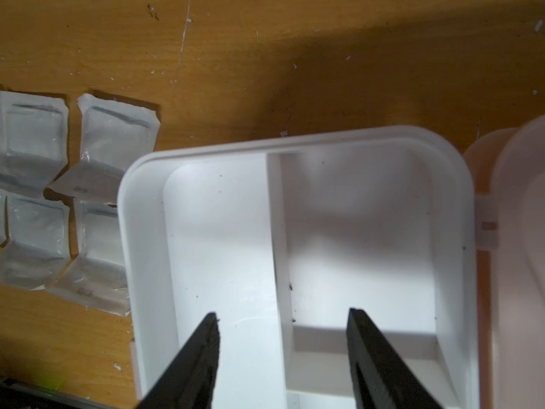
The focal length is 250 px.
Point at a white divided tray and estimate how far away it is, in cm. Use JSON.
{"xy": [278, 232], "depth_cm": 13.0}
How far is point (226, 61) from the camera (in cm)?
24.2
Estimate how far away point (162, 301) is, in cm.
14.1
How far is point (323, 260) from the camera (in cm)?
13.2
